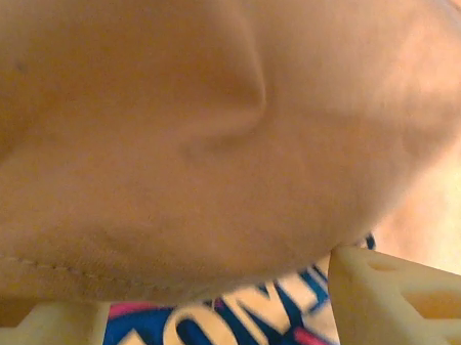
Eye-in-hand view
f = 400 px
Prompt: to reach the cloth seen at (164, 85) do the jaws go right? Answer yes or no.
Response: no

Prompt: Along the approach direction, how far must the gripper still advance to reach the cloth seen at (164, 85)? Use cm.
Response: 2.3

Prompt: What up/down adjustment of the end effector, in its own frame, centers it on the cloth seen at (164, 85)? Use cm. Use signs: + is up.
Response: 3.6

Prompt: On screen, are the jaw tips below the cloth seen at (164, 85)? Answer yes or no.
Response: yes

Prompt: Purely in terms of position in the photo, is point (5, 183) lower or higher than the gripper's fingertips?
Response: higher

